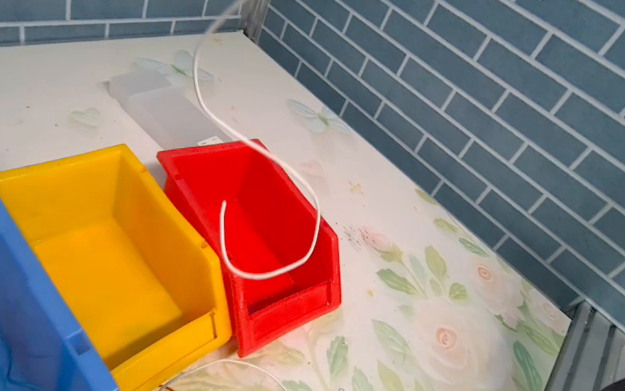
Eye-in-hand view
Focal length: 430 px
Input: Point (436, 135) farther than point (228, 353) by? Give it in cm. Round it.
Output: 34 centimetres
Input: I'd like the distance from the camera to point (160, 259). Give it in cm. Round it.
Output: 37 centimetres
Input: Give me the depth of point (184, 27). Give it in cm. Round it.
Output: 75 centimetres
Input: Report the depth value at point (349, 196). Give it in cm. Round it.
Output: 59 centimetres
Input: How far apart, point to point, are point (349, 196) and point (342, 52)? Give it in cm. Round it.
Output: 29 centimetres
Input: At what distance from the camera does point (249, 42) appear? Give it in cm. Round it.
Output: 79 centimetres
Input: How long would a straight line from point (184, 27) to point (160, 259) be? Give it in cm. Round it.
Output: 51 centimetres
